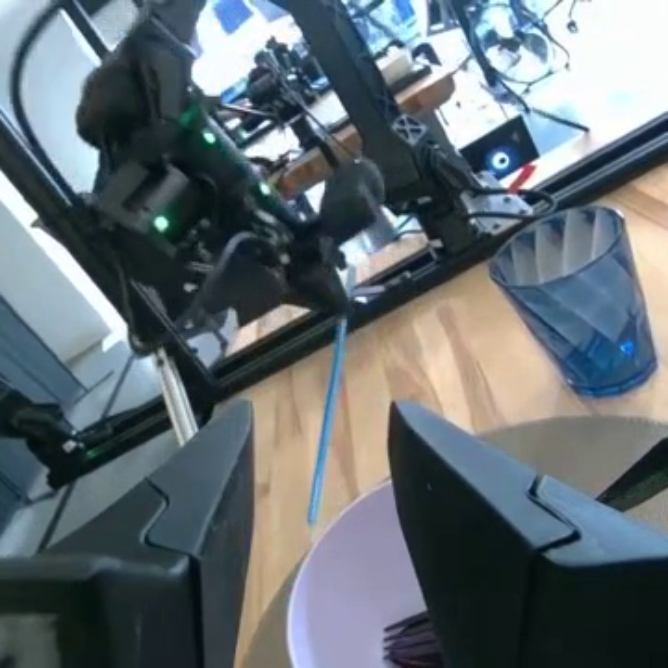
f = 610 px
est. length of the blue faceted tumbler: 13 centimetres
the blue faceted tumbler camera range: 38 centimetres
